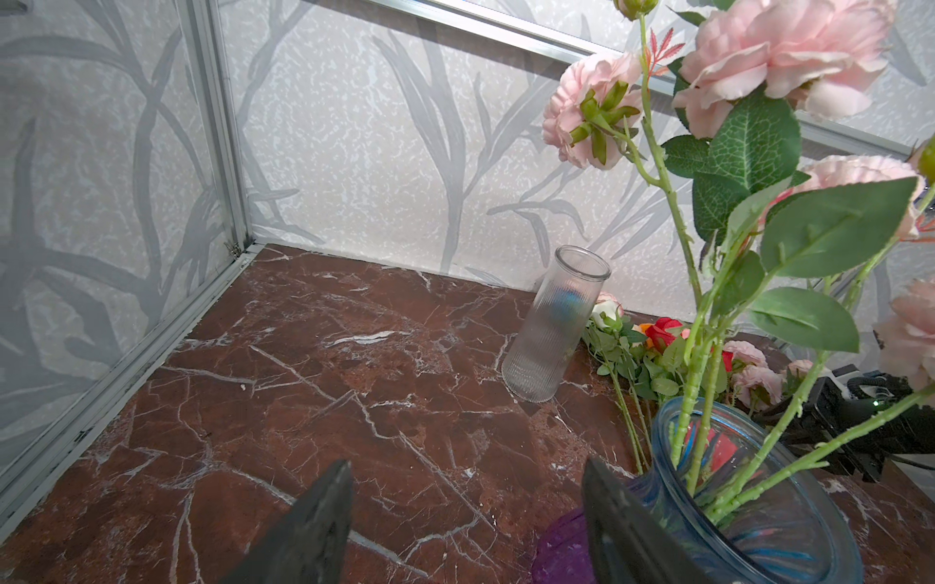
**After a horizontal flip of this frame, like a selfie preview, where would the green stem near (810, 461) appear: left or right?**
Left

**If the photo were mistakenly rotated 180 degrees and then flipped top-to-bottom, which side of centre would the green stem near (810, 461) be on, right or left?**
Left

**Which of the green stem near (810, 461) or the pink bloom near (810, 47) would a wiper moving downward from the image's top border reach sooner?**
The pink bloom

